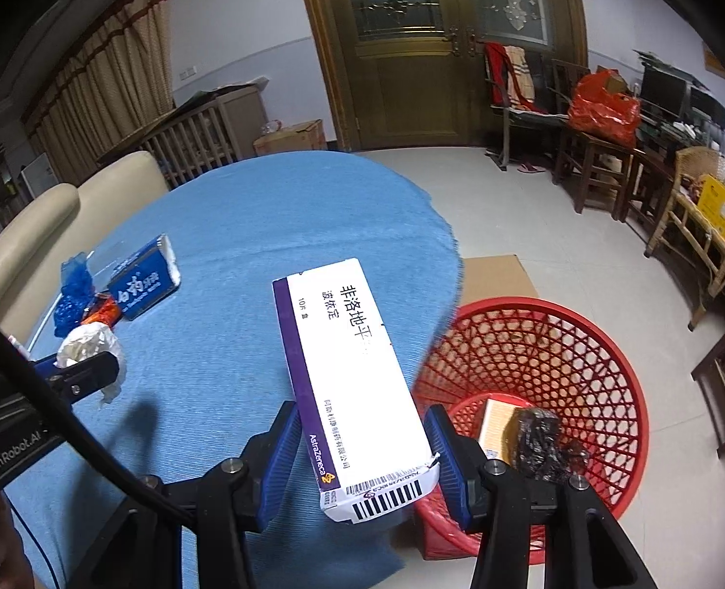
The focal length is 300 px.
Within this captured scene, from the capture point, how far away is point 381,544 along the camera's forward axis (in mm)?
169

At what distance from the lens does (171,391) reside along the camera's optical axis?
18.9 centimetres

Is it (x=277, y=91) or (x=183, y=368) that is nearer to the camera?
(x=183, y=368)

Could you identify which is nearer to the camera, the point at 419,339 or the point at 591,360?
the point at 419,339

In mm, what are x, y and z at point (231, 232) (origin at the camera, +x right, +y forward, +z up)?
(-170, 358, 85)

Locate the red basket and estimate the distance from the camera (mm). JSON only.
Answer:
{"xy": [573, 355], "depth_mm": 245}

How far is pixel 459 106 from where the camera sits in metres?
2.000

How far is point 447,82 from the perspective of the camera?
6.115ft

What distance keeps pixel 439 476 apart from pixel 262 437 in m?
0.060

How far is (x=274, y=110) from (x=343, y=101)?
57.3 centimetres

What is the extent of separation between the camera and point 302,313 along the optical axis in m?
0.120

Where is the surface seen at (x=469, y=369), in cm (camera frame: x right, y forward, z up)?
(11.5, 29.8, -7.8)

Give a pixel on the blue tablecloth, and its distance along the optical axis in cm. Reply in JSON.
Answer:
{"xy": [238, 240], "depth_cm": 33.4}

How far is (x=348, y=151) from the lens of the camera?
2356 millimetres

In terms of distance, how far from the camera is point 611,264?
102.7 cm

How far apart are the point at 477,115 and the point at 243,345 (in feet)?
8.517

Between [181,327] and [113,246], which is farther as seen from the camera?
[113,246]

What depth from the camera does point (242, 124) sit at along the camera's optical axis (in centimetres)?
177.9

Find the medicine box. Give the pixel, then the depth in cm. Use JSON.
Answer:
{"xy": [354, 375], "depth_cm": 10.3}

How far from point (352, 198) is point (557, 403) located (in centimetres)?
34.4
